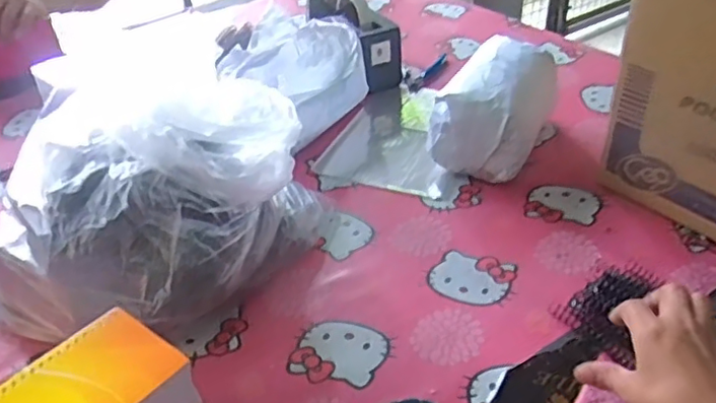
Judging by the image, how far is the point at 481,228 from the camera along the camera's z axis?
68.9cm

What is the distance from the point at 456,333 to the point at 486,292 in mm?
63

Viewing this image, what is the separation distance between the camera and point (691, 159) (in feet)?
2.045

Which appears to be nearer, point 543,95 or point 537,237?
point 537,237

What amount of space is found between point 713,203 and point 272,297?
45.1 centimetres

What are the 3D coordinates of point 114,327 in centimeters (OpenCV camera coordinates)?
(-16.9, 8.8, 44.6)

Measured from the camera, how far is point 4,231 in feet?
1.839

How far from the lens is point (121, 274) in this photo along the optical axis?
514mm

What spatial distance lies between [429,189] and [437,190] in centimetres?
1.1

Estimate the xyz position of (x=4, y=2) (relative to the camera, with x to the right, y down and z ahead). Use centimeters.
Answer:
(-53.1, -29.7, 100.0)

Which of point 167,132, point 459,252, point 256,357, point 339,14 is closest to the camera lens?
point 167,132

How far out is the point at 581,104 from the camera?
900 millimetres

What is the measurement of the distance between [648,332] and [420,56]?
2.302 ft

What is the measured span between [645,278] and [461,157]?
249mm

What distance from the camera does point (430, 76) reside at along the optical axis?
3.425 ft

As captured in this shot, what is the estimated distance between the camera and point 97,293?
1.680 feet

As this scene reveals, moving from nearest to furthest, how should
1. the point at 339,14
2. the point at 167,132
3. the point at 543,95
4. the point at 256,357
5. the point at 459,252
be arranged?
the point at 167,132, the point at 256,357, the point at 459,252, the point at 543,95, the point at 339,14

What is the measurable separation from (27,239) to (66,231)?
0.186ft

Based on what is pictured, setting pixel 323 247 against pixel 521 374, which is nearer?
pixel 521 374

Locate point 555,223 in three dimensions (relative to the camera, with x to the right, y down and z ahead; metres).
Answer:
(0.216, 0.025, 0.681)

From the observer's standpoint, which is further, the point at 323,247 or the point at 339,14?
the point at 339,14

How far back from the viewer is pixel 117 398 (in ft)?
1.310

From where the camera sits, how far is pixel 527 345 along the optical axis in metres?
0.551
